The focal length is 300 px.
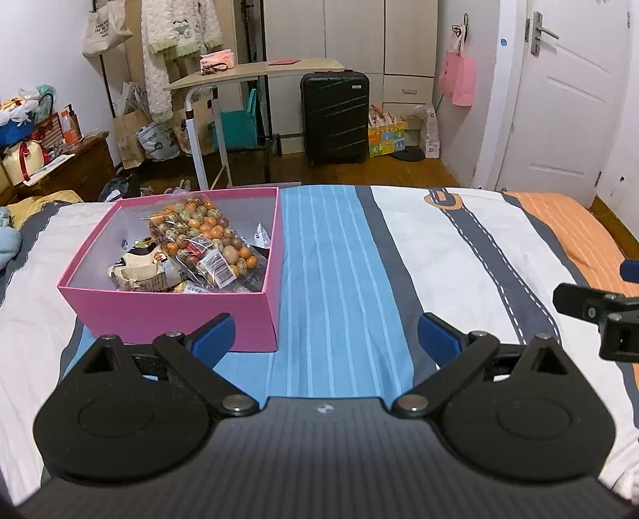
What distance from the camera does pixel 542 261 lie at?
0.427 m

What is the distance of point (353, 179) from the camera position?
5.209 ft

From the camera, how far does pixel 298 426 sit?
0.168 ft

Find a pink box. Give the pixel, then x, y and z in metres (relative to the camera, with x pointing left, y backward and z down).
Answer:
(172,310), at (0.162, -0.283, 0.067)

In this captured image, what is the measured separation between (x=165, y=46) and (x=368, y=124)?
1.142 meters

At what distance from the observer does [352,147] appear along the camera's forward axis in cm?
164.8

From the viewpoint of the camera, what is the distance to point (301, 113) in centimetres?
167.5

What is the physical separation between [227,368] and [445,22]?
1.966 metres

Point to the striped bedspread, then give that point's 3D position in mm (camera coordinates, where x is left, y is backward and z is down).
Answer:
(340, 280), at (-22, -428, 47)

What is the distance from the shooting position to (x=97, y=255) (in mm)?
354

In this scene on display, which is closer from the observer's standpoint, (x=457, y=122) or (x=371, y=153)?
(x=457, y=122)

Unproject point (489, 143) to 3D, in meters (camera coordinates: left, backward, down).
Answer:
(-0.807, -1.235, -0.506)

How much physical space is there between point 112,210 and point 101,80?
5.208ft

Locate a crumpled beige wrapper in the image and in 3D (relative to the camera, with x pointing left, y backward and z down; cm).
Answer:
[138, 274], at (20.9, -28.8, 3.0)

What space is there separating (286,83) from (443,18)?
106.1 centimetres

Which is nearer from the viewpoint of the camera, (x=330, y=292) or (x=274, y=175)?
(x=330, y=292)

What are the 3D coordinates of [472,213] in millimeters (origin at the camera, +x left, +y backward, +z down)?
(-299, -549, -67)

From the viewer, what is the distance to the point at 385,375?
31.1 cm

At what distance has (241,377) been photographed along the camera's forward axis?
0.316 metres

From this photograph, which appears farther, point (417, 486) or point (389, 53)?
point (389, 53)
